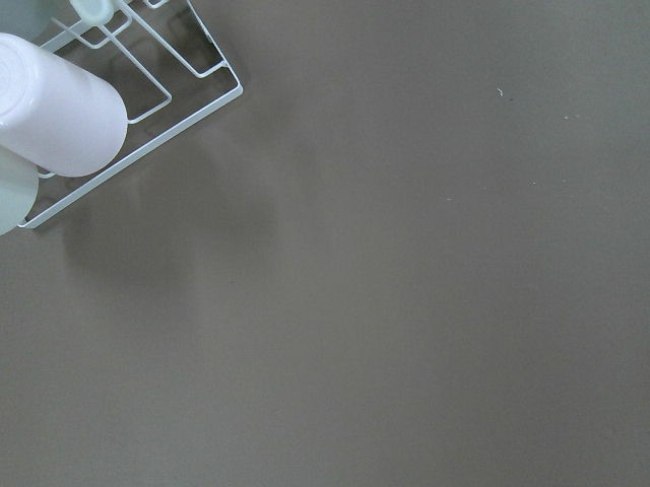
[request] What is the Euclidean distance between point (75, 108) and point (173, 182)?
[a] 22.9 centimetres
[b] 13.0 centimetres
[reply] [b] 13.0 centimetres
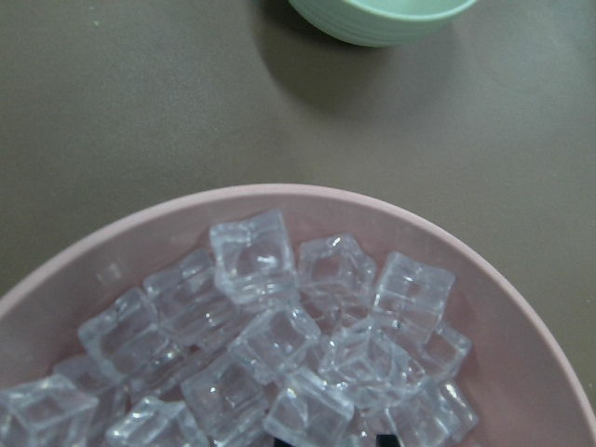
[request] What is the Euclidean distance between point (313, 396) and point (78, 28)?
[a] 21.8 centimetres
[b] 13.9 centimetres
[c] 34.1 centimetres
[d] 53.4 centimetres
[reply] [a] 21.8 centimetres
